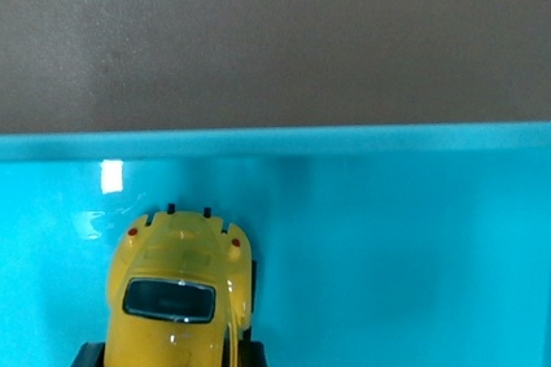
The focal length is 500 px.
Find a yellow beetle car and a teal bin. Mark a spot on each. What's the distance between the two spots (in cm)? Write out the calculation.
Yellow beetle car: at (179, 289), depth: about 14.1 cm
Teal bin: at (436, 258), depth: about 19.1 cm
Offset in the image plane: about 9.6 cm
Depth offset = 19.1 - 14.1 = 5.0 cm
Distance = sqrt(offset in the image plane^2 + depth offset^2) = sqrt(9.6^2 + 5.0^2) = 10.8 cm
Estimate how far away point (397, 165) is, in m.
0.186
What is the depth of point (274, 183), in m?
0.186
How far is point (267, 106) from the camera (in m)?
0.184
